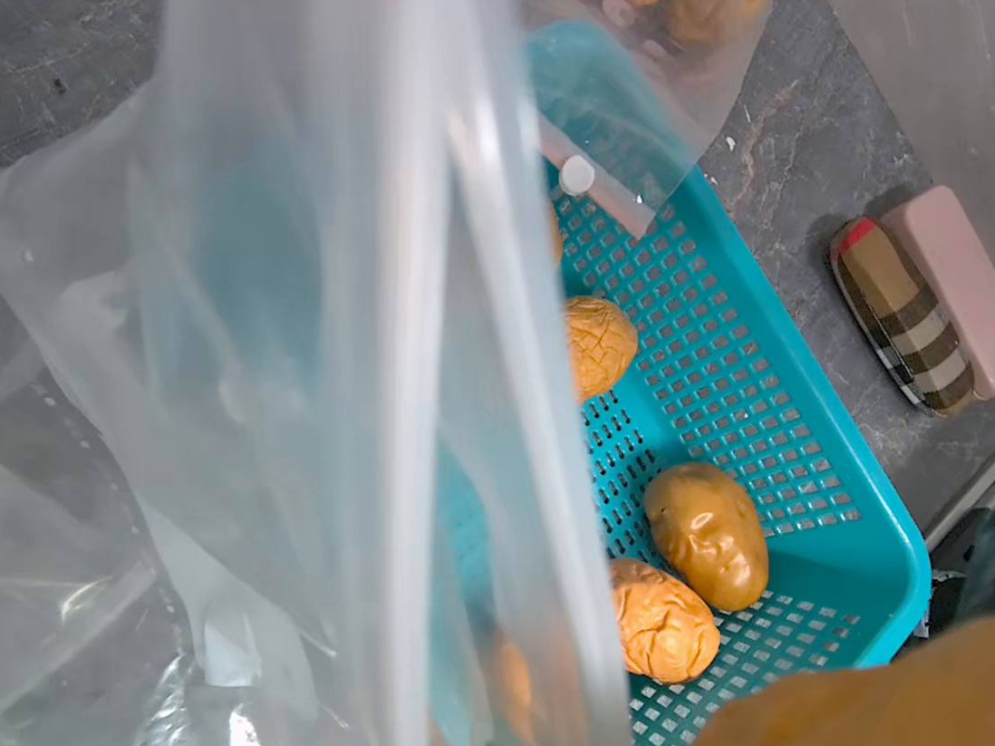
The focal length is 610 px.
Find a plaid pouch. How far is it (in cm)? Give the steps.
Position in the image: (893, 304)
Edge pixels: (846, 224), (958, 410)
Span in pixels = √((958 - 846)² + (410 - 224)²) = 217 px
Real span ≈ 15.8 cm
Distance from the camera = focal length · real span / span in pixels = 610 · 15.8 / 217 = 44.4 cm
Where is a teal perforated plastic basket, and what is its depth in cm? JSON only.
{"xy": [725, 394], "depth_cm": 36.3}
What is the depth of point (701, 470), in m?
0.367
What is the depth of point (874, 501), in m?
0.328
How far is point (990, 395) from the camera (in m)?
0.487
